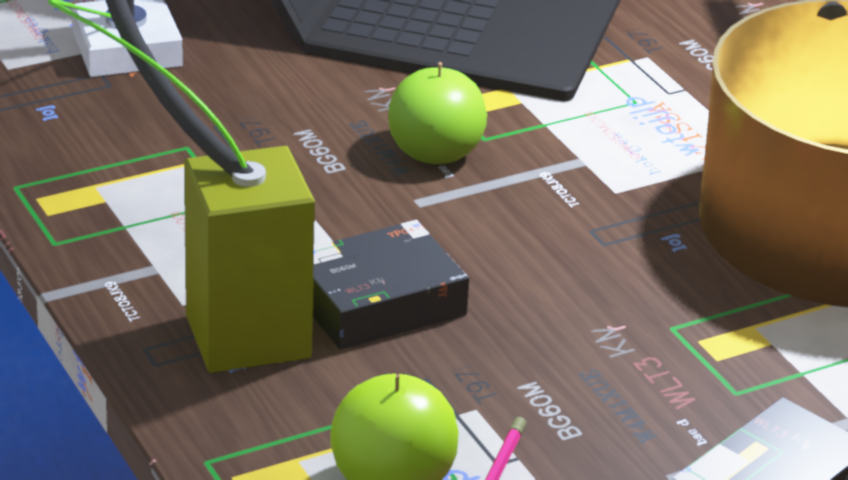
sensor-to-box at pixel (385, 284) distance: 1.55 meters
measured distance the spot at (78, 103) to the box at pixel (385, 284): 0.33 meters
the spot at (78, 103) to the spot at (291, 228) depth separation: 0.29 meters
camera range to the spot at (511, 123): 1.77 meters
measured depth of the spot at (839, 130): 1.75 meters
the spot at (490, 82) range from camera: 1.80 meters
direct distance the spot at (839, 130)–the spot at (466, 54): 0.27 meters
